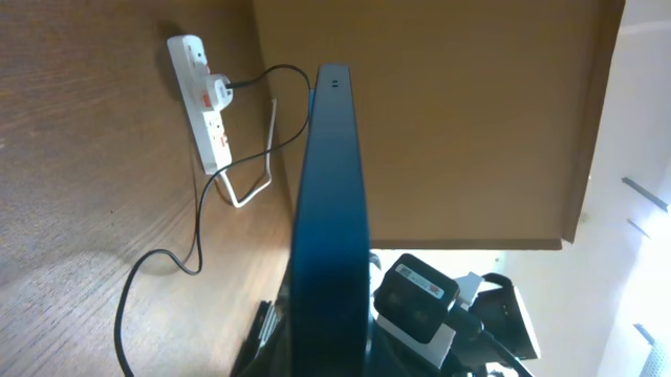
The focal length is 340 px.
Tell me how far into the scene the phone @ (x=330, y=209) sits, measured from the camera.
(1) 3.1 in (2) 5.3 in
1
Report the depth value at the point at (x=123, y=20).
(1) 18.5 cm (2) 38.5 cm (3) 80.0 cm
2
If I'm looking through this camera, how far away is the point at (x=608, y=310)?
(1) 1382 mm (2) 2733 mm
2
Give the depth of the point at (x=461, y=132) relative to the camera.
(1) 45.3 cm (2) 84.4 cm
2
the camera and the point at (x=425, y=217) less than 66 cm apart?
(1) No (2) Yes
1
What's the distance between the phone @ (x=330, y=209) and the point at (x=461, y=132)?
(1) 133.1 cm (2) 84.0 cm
2
